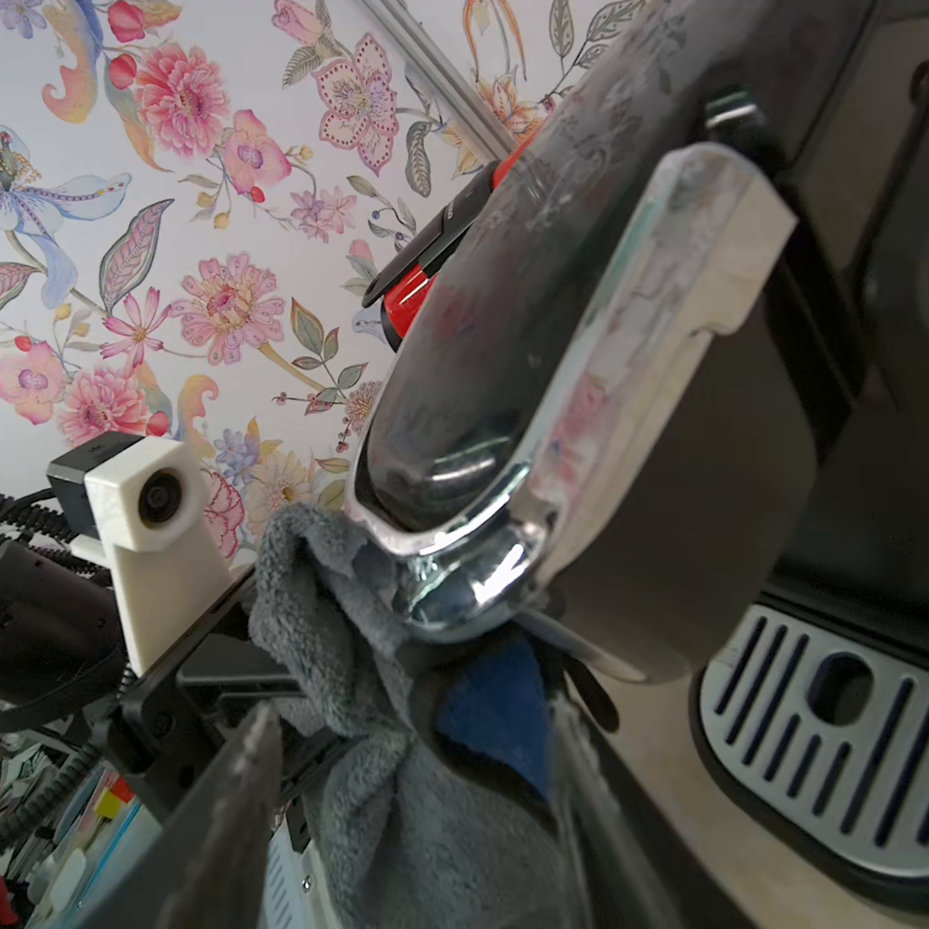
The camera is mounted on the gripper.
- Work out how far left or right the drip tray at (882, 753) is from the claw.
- Right: 18 centimetres
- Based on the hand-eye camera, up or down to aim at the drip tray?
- Down
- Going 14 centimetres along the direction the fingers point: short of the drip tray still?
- No
